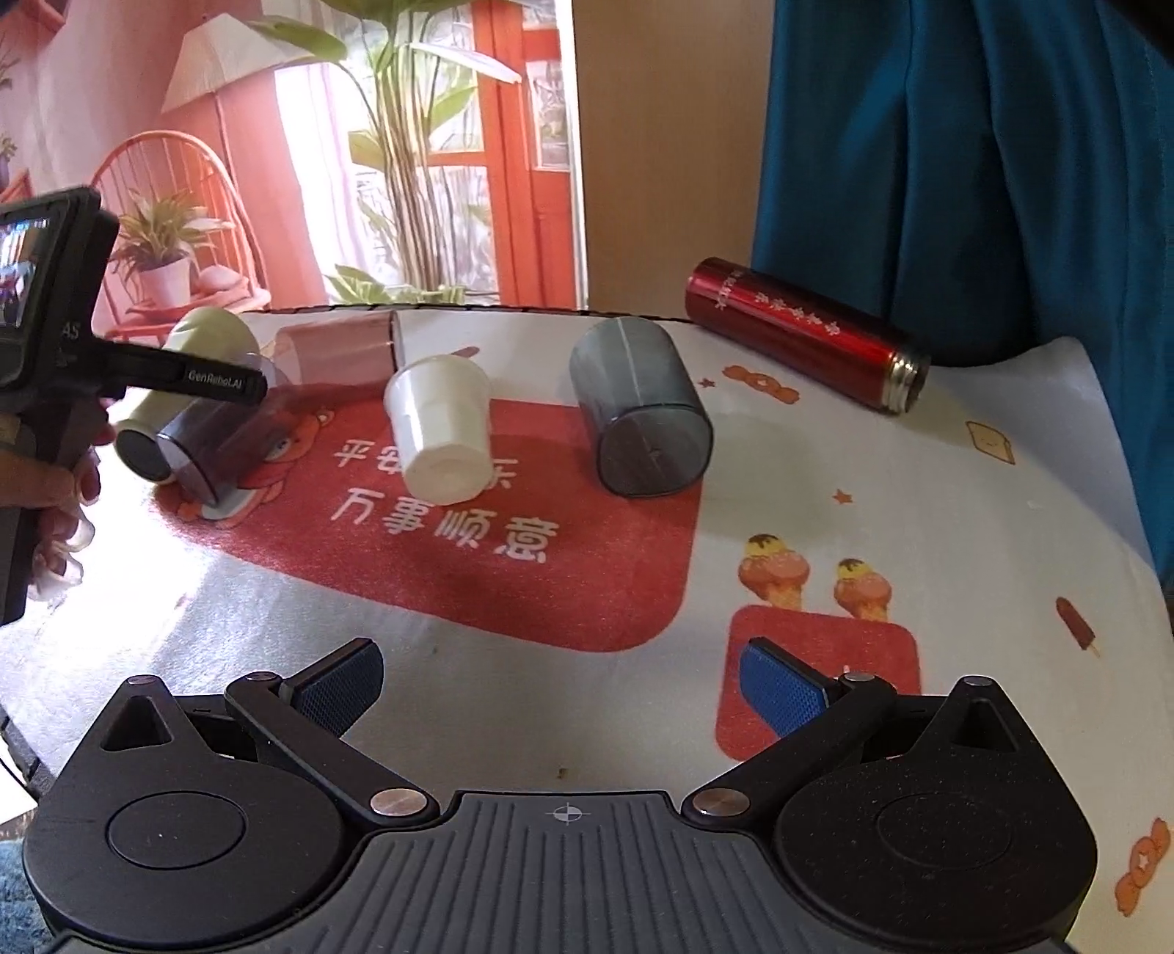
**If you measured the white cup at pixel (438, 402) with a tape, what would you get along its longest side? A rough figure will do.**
9 cm

